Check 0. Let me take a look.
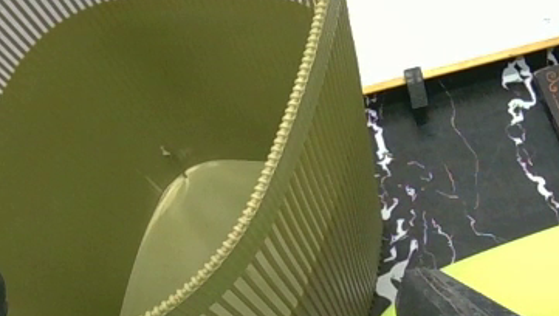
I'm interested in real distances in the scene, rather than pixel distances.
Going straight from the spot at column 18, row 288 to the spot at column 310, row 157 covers 241 millimeters.
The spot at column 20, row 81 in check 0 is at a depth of 420 millimeters.
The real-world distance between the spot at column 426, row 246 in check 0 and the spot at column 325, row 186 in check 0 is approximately 227 millimeters.
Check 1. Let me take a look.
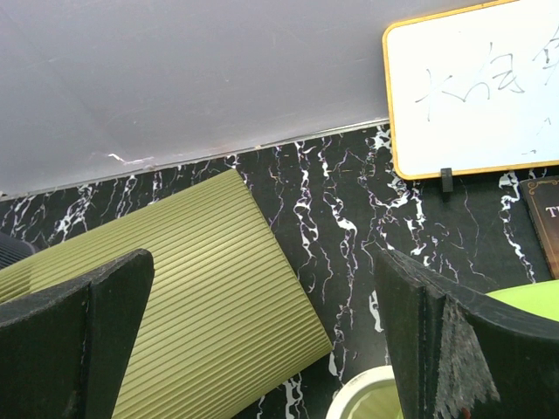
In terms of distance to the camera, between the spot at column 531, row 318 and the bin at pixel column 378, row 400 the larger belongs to the bin at pixel column 378, row 400.
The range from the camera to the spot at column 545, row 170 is 479 millimeters.
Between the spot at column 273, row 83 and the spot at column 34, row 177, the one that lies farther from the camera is the spot at column 34, row 177.
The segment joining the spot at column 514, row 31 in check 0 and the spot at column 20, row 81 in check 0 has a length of 362 millimeters.
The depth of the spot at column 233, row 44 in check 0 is 439 millimeters.
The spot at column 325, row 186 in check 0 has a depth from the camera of 299 millimeters.
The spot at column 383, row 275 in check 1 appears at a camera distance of 137 millimeters.
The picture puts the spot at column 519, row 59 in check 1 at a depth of 464 millimeters.
